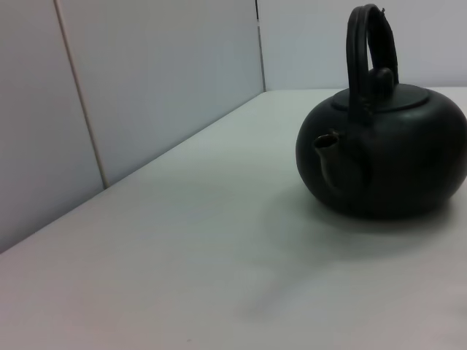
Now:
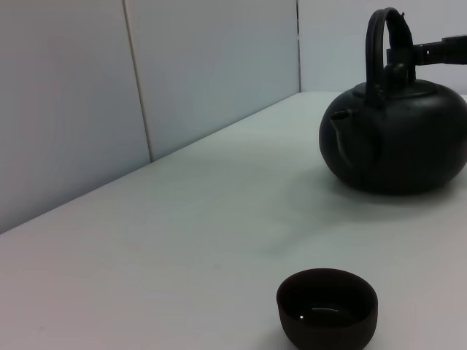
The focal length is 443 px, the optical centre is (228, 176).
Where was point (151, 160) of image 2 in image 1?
[104, 187]
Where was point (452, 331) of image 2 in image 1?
out of view
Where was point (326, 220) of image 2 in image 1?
[313, 259]
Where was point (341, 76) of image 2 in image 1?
[308, 73]
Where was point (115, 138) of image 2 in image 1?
[58, 166]
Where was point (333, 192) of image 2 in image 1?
[316, 219]
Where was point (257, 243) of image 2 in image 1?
[235, 297]
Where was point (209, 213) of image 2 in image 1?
[173, 256]
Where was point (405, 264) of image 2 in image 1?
[415, 319]
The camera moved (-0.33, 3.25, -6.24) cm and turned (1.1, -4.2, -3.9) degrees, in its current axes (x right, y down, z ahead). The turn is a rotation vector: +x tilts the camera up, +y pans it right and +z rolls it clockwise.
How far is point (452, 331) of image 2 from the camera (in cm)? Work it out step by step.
Same point in image 1: out of view, so can't triangulate
Depth: about 23.9 cm
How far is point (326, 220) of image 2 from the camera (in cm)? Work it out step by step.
Same point in image 1: (313, 259)
Lens distortion: small
With the camera's turn undone = (313, 259) rotated by (-1.1, 4.2, 3.9) degrees = (341, 276)
Parallax in y = 276 - 220 = 56 px
Pixels from centre = 276 - 176 = 100 px
Depth = (focal length * move down - pixels from centre * move ahead) / parallax = (443 * 3.25 - 100 * (-6.24)) / 56 = (1439.75 - (-624)) / 56 = 2063.75 / 56 = 36.9 cm
